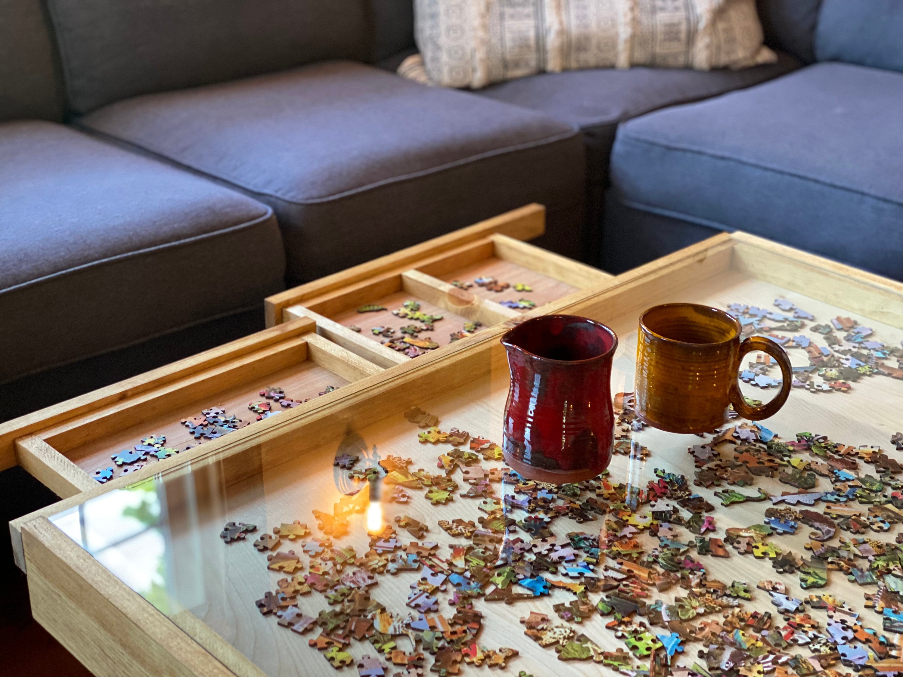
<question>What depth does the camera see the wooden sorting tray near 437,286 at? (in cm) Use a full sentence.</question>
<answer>The range from the camera to the wooden sorting tray near 437,286 is 150.2 centimeters.</answer>
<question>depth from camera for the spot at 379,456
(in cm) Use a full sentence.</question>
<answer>The spot at 379,456 has a depth from the camera of 113.8 centimeters.</answer>
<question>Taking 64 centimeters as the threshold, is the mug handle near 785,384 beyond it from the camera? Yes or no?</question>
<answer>yes</answer>
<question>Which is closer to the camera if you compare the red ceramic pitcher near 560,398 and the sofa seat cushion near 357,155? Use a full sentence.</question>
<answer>Of the two, the red ceramic pitcher near 560,398 and the sofa seat cushion near 357,155, the one nearest the camera is the red ceramic pitcher.</answer>
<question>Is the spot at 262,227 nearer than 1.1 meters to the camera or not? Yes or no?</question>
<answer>no</answer>
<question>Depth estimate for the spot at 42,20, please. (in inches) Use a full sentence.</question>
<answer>The spot at 42,20 has a depth from the camera of 76.7 inches.</answer>
